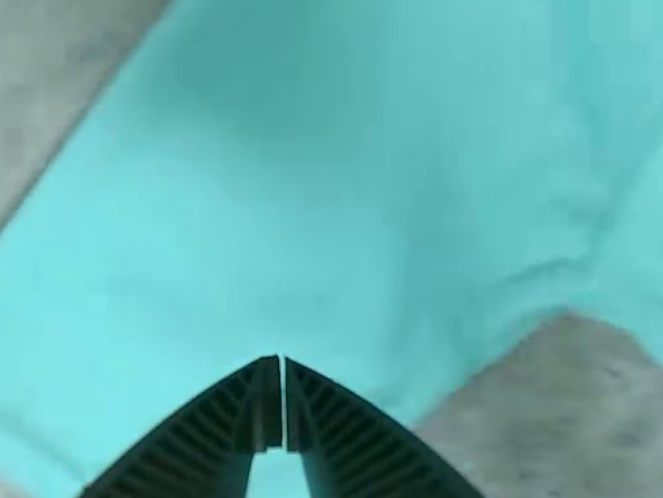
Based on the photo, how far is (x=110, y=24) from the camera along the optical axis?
0.574ft

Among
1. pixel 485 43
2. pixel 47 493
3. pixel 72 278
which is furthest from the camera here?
pixel 47 493

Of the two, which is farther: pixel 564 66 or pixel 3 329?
pixel 3 329

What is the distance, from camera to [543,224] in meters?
0.188

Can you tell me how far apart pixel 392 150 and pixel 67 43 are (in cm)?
10.2

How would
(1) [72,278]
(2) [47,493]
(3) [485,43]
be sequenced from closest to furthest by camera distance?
(3) [485,43]
(1) [72,278]
(2) [47,493]

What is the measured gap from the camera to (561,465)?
21.1cm

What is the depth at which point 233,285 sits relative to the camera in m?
0.195

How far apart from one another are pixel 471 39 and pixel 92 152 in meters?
0.119

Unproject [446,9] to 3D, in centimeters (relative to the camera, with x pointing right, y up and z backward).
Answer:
(3.2, 6.7, -17.1)

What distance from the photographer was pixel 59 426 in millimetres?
212

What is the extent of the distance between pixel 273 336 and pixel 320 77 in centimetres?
8.5

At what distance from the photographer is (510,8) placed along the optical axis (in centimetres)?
17.1

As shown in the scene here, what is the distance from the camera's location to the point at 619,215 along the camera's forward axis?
0.186 metres

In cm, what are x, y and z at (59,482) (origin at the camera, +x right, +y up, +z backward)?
(-10.3, -8.8, -21.8)

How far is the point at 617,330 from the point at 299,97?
0.418 ft

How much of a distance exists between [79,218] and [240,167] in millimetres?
56

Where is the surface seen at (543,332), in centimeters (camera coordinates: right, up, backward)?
(7.0, -2.8, -19.7)

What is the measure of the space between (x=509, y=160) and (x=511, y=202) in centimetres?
1.3

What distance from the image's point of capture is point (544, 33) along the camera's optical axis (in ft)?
0.567

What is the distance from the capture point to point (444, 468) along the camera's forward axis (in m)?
0.095

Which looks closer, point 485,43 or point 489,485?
point 485,43

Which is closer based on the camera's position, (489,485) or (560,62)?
(560,62)
